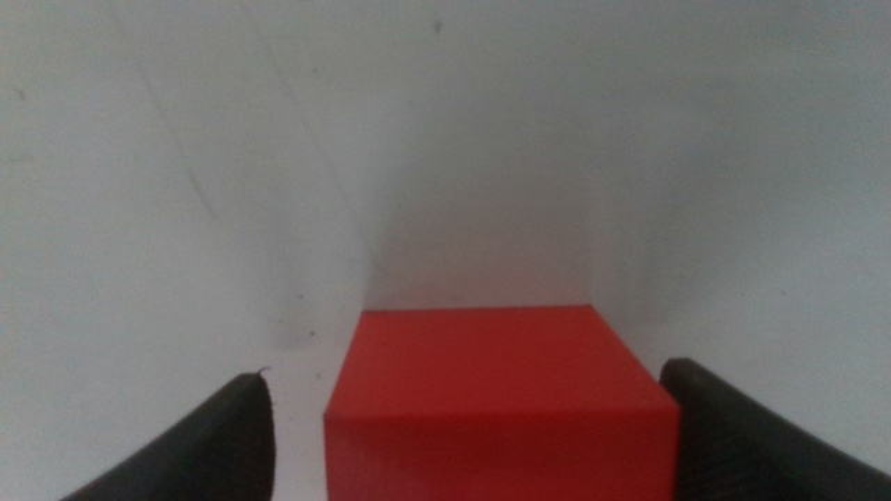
The left/right gap between the gripper fingers and the red cube measures 0.3 centimetres right.
